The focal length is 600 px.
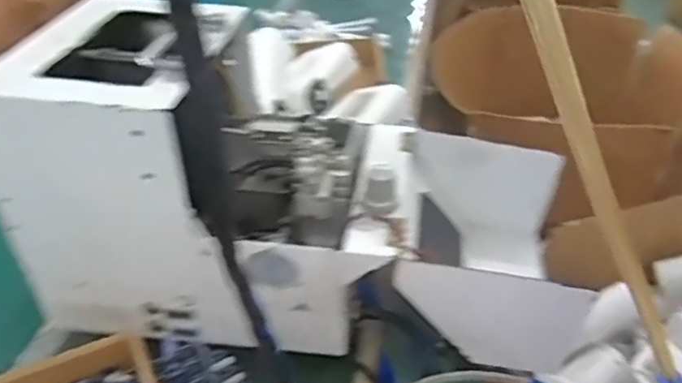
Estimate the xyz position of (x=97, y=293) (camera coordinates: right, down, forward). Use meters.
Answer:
(-0.226, 0.097, 0.593)

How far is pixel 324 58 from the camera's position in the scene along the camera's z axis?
932 mm

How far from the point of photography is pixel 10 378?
1.797 ft

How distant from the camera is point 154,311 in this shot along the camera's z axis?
1.958ft

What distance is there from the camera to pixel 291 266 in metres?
0.53

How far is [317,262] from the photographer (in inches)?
20.45

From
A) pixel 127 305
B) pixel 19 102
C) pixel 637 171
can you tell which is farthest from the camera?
pixel 637 171

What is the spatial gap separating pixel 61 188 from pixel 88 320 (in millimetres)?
160

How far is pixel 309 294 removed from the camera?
553 millimetres

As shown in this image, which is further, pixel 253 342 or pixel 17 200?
pixel 253 342

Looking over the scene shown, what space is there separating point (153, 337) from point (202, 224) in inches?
6.38

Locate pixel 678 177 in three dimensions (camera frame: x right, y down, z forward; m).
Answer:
(0.726, -0.031, 1.231)

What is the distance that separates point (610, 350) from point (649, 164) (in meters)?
0.56

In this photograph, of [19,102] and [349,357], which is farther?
[349,357]

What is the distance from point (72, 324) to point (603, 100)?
1860mm

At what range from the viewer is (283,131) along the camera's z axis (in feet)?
1.83

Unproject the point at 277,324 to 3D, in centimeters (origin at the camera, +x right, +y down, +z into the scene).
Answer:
(-5.9, 12.8, 58.4)

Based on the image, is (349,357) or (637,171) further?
(637,171)

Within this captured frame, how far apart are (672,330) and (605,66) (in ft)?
4.33

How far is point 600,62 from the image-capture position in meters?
1.87

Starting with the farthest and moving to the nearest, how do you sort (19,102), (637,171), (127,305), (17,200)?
(637,171) → (127,305) → (17,200) → (19,102)

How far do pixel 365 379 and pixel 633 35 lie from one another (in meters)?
1.56

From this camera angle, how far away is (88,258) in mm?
569
